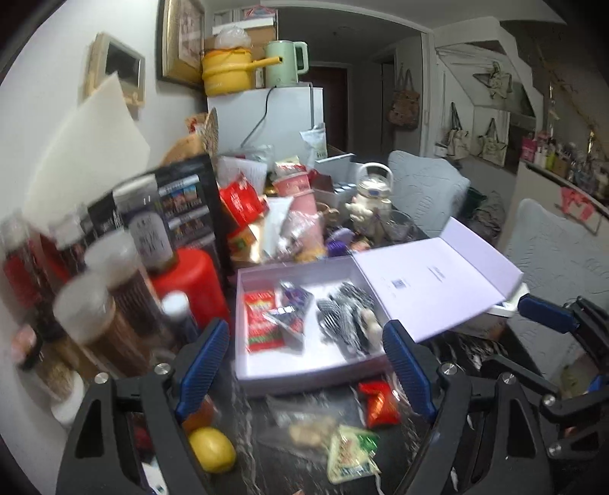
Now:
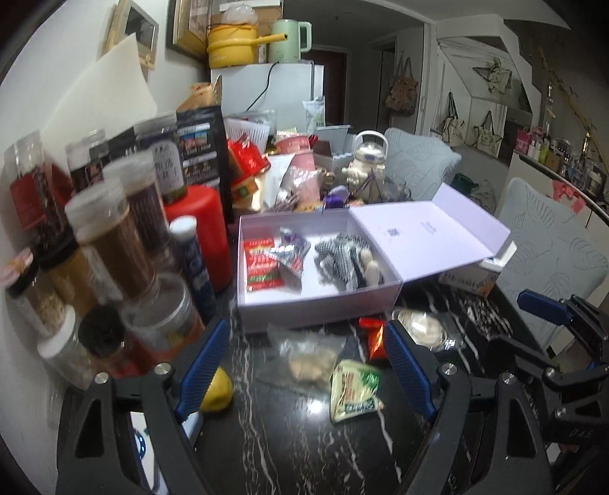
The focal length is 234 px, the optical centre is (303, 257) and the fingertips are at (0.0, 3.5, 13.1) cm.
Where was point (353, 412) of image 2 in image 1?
[350, 475]
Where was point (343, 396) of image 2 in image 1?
[340, 461]
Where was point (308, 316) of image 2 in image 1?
[308, 382]
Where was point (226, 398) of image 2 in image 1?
[229, 464]
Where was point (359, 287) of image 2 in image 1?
[361, 348]
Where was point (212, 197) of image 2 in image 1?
[204, 265]
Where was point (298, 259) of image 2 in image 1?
[299, 320]
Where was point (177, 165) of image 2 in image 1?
[163, 236]
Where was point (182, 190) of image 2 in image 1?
[172, 260]
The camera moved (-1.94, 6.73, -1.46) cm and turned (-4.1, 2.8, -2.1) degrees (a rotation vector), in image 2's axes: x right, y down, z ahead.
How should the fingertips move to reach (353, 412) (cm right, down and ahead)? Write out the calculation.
In image 1: (350, 475)
Lens distortion: too large to triangulate
Estimated depth ≈ 20.5 cm
Right of the camera ≈ 5.4 cm
Down from the camera ≈ 16.6 cm
From the fingertips = (right, down, depth) − fingertips = (5.4, 16.6, 20.5) − (0.0, 3.5, 13.1) = (5.4, 13.1, 7.4) cm
Between the fingers? no
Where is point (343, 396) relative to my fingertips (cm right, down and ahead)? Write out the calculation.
In image 1: (340, 461)
Lens distortion: too large to triangulate
Estimated depth ≈ 22.0 cm
Right of the camera ≈ 4.4 cm
Down from the camera ≈ 15.2 cm
From the fingertips = (right, down, depth) − fingertips = (4.4, 15.2, 22.0) − (0.0, 3.5, 13.1) = (4.4, 11.7, 8.9) cm
Between the fingers? no
